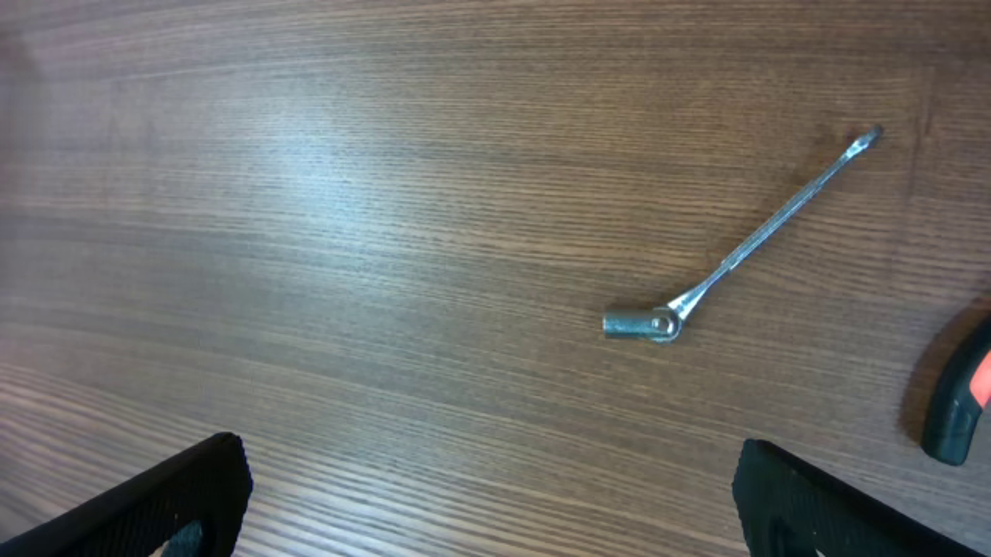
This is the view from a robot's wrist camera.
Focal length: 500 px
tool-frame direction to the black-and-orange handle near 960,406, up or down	Down.
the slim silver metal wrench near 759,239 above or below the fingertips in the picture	Above.
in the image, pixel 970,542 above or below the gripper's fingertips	Below.
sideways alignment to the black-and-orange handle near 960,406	Right: 18.4 cm.
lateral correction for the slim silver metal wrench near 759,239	Right.
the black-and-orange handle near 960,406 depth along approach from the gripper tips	8.7 cm.
